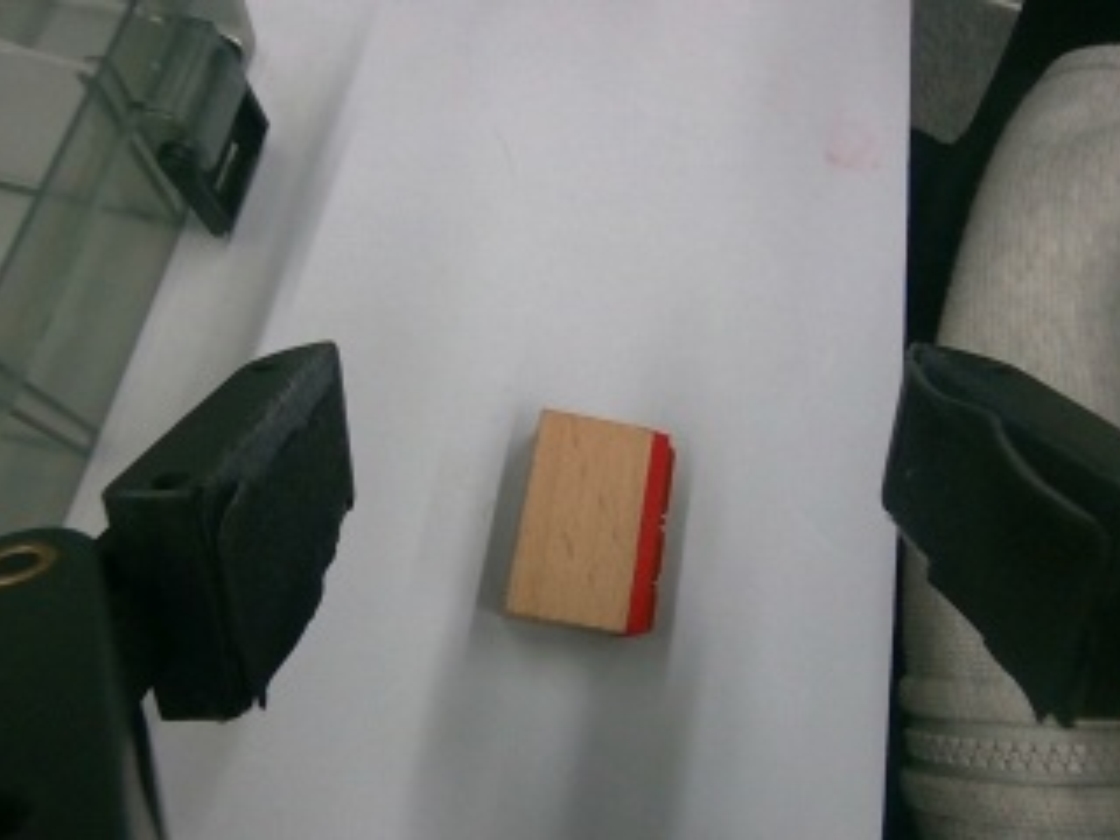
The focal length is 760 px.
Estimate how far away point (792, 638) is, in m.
0.142
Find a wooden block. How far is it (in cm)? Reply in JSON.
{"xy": [589, 544], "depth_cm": 12.8}
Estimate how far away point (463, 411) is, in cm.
14.8
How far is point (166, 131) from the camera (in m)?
0.125
